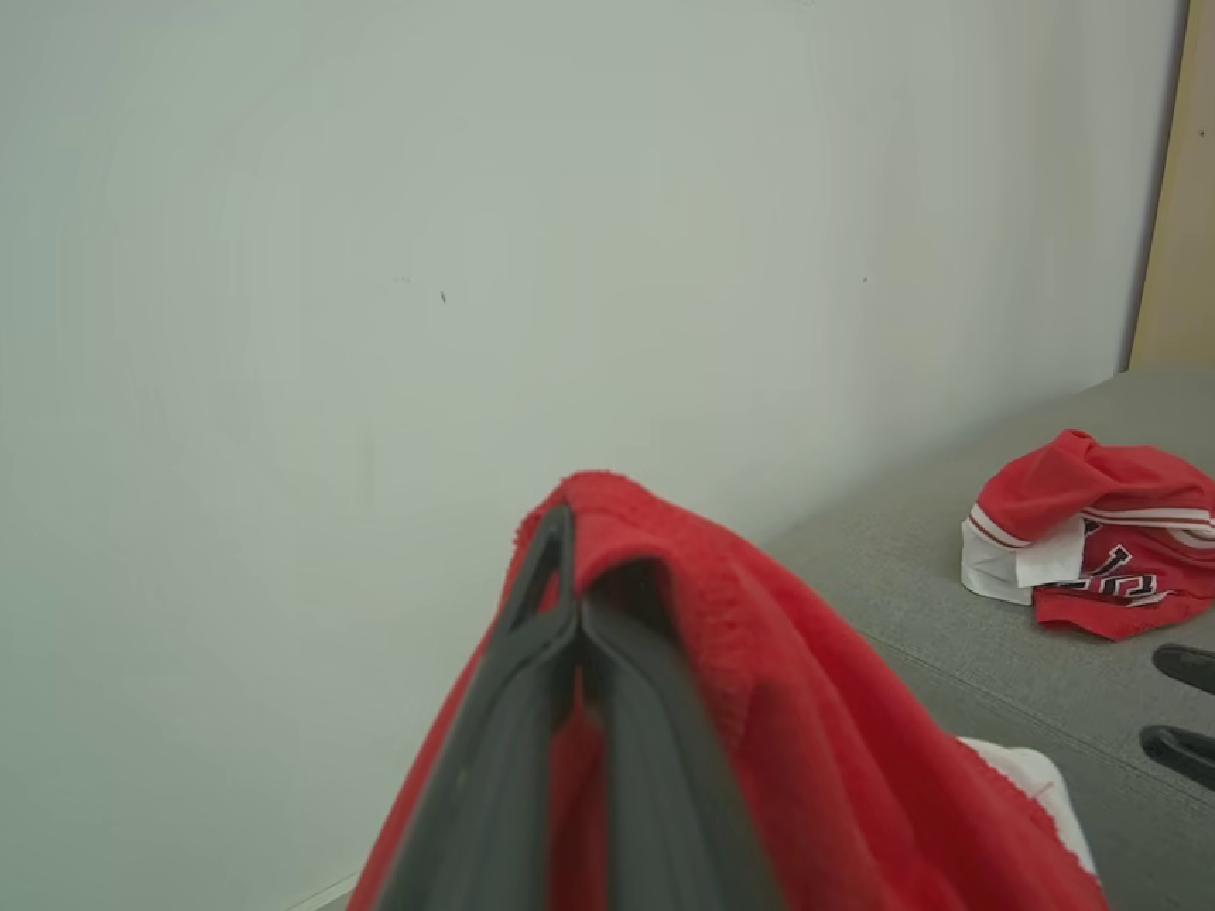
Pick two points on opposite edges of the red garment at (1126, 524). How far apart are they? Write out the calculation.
Actual span: about 14.0 cm
Opposite edges: (1101, 634), (1144, 447)
Span in the image = sqrt((1144 - 1101)^2 + (634 - 447)^2) = 192 px
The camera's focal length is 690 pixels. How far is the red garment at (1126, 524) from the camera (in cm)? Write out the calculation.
Distance = focal length * actual span / span in the image = 690 * 14.0 / 192 = 50.3 cm
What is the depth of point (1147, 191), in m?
1.17
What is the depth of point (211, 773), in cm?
55.2
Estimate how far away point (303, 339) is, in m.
0.51
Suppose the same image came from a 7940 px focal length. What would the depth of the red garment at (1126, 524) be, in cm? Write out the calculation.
Distance = focal length * actual span / span in the image = 7940 * 14.0 / 192 = 579.0 cm
